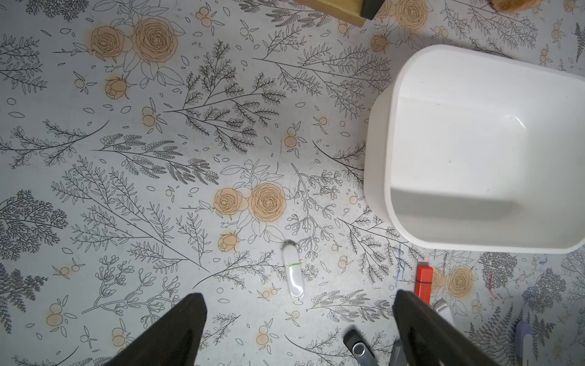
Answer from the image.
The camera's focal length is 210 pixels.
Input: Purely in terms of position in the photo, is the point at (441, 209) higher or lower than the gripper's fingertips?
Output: Higher.
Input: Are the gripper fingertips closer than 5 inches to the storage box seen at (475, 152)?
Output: No.
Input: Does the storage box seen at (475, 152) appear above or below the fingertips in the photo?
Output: Above.
